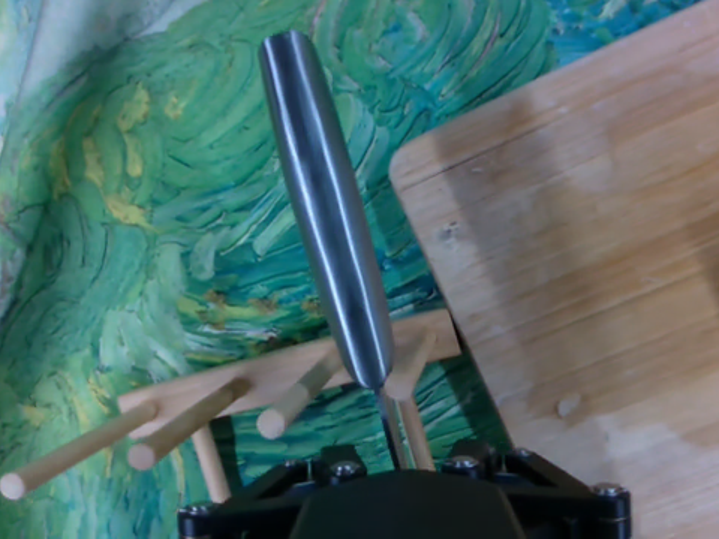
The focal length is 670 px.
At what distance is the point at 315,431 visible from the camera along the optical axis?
317 millimetres

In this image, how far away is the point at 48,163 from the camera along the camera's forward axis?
309 millimetres

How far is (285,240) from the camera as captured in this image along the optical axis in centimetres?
31.2

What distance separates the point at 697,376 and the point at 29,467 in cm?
25.4

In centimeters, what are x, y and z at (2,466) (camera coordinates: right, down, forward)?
(-16.9, 9.4, 33.5)

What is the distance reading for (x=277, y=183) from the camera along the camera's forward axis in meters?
0.31

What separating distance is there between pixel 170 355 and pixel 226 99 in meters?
0.12

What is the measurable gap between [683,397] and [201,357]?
0.22m

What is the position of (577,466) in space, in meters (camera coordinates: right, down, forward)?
(0.093, 0.085, 0.284)

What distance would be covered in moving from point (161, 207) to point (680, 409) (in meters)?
0.25

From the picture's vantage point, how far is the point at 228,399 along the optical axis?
0.29 metres

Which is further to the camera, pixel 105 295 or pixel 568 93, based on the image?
pixel 105 295

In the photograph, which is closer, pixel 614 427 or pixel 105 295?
pixel 614 427

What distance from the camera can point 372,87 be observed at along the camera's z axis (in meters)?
0.30

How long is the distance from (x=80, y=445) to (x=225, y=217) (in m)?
0.11

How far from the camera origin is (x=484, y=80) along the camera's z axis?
0.29 metres

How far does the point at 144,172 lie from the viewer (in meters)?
0.32

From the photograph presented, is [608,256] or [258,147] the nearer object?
[608,256]

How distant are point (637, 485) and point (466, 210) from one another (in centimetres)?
13.8

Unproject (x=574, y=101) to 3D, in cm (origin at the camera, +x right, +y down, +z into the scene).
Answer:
(8.7, -6.8, 27.1)

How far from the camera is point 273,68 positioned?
22.3 cm

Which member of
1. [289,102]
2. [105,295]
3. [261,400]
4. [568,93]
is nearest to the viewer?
[289,102]

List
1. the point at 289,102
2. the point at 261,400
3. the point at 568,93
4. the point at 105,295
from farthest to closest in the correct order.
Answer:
the point at 105,295
the point at 261,400
the point at 568,93
the point at 289,102
